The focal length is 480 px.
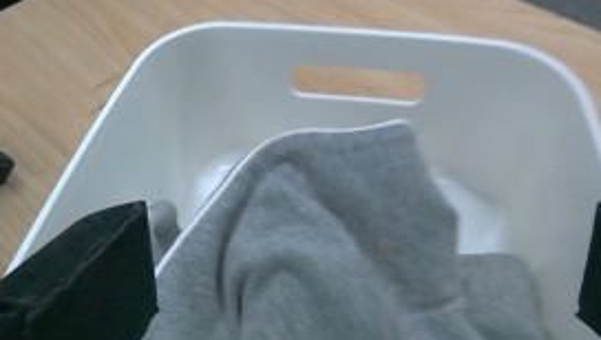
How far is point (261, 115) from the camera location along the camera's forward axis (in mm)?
278

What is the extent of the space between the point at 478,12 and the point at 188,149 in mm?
267

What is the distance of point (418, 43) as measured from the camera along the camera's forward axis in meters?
0.226

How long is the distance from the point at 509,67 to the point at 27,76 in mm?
339

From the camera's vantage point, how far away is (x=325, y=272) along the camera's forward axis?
0.153 meters

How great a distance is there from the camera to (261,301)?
6.33 inches

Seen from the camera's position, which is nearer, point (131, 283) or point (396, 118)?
point (131, 283)

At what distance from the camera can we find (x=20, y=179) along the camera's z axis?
0.312 meters

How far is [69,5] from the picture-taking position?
0.428 meters

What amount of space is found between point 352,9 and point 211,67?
0.625 feet

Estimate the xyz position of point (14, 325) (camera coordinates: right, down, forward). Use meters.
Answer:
(-0.033, 0.018, 0.056)

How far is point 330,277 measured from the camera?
5.97 inches

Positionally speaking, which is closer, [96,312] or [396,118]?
[96,312]

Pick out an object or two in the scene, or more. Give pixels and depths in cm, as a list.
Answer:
- basket (542, 76): 21.3 cm
- grey garment (356, 299): 14.7 cm

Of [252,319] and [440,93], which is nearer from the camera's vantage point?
[252,319]

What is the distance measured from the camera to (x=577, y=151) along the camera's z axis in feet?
0.633

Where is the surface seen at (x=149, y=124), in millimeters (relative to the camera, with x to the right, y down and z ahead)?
(-73, -22, 237)

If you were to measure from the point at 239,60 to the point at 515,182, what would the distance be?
161 mm
